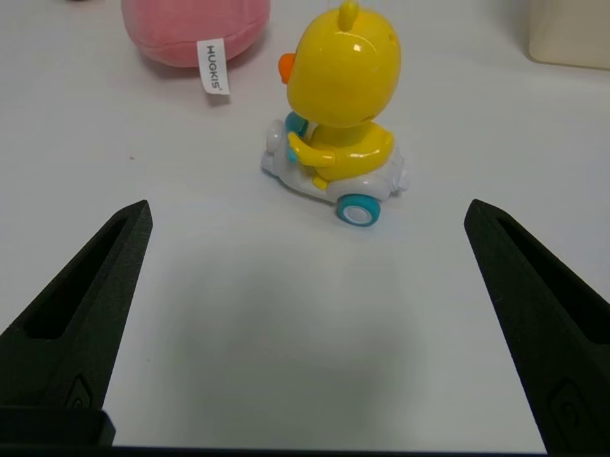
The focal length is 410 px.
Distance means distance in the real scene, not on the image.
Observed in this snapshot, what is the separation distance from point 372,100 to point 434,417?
0.154 meters

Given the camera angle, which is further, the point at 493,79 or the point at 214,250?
the point at 493,79

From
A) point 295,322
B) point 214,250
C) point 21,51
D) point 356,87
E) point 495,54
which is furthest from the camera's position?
point 21,51

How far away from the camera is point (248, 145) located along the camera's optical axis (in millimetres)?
303

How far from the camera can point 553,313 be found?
0.269 feet

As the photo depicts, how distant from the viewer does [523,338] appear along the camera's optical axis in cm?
9.2

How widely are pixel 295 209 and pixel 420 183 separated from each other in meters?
0.085

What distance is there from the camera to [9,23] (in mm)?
419

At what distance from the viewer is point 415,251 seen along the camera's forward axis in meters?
0.252

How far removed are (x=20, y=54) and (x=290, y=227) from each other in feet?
1.138

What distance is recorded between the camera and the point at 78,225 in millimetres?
272

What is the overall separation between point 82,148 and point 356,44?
23.7 centimetres

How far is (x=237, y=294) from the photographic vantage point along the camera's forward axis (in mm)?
241

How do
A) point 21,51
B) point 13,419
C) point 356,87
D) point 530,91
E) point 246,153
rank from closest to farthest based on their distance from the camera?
point 13,419 < point 356,87 < point 246,153 < point 530,91 < point 21,51

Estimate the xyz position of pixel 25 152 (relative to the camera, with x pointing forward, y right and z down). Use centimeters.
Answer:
(31.2, -22.4, -6.2)

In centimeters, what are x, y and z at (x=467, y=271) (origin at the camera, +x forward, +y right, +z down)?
(24.4, 9.3, 2.5)

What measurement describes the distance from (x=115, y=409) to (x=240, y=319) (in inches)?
3.15

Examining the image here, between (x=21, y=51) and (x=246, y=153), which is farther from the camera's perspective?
(x=21, y=51)

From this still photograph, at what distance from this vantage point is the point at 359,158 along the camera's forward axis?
0.231 meters

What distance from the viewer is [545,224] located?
0.258 metres

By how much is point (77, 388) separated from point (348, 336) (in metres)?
0.170

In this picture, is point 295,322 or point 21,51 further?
point 21,51

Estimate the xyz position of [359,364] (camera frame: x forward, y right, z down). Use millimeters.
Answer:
(218, 28, 71)
